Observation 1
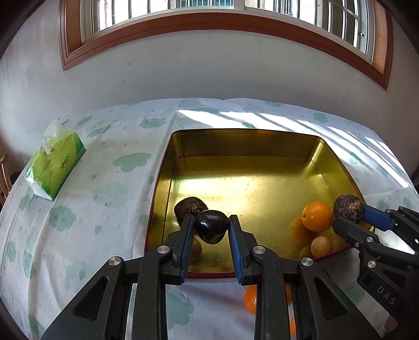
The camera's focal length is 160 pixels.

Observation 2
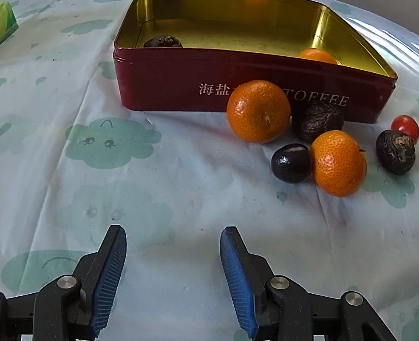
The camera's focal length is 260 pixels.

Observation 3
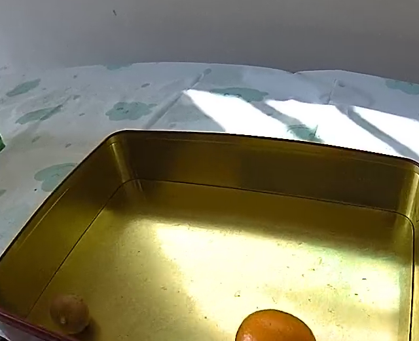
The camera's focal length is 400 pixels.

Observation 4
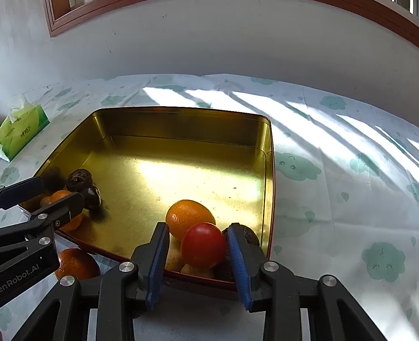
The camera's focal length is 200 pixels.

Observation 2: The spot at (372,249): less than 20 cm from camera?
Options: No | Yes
Yes
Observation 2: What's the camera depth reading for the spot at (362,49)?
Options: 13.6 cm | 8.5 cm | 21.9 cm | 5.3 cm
21.9 cm
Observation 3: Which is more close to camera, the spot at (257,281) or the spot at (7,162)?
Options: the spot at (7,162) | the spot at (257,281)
the spot at (257,281)
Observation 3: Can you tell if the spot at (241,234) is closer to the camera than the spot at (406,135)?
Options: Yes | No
Yes
